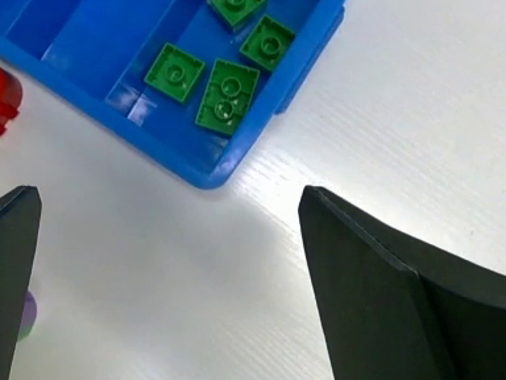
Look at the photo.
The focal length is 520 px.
Q1. width check, the green brick located at (175, 71) vs 0.01 m: is it wider
[A] No [B] Yes
A1. B

Q2. Estimate the true distance between the blue plastic tray located at (82, 11) and the green brick located at (175, 71).
[A] 0.056 m [B] 0.092 m [C] 0.151 m
A2. B

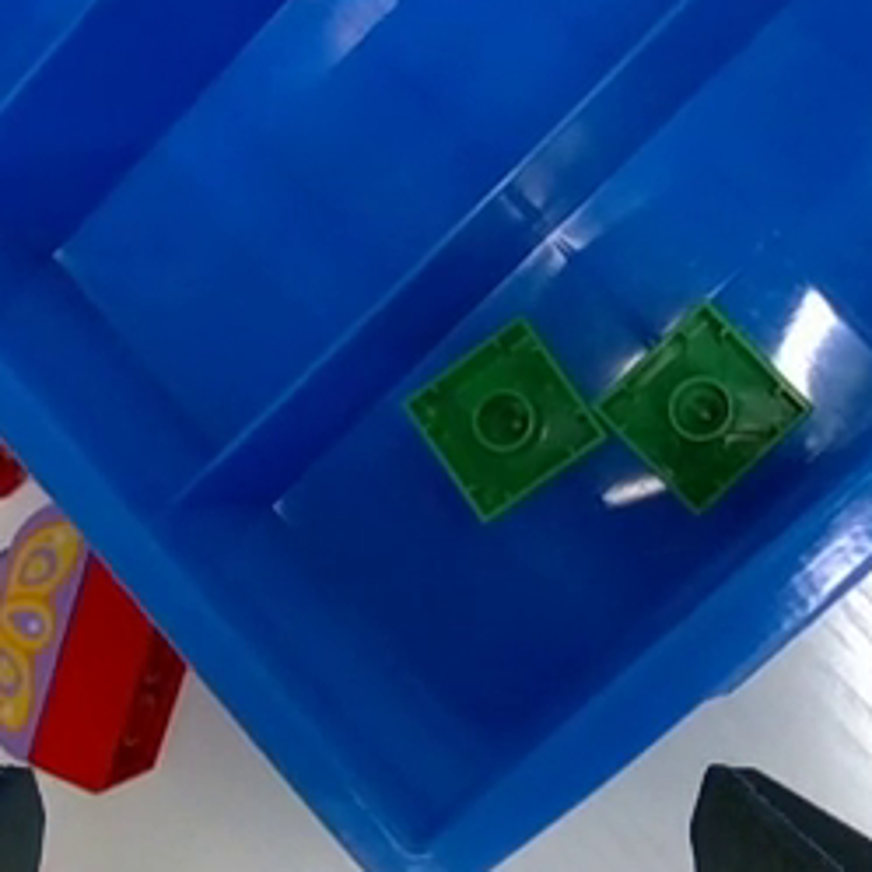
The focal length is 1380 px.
Q3. Estimate the true distance between the bright blue plastic tray located at (218, 78) and the green brick located at (509, 425).
[A] 0.110 m [B] 0.073 m
A3. A

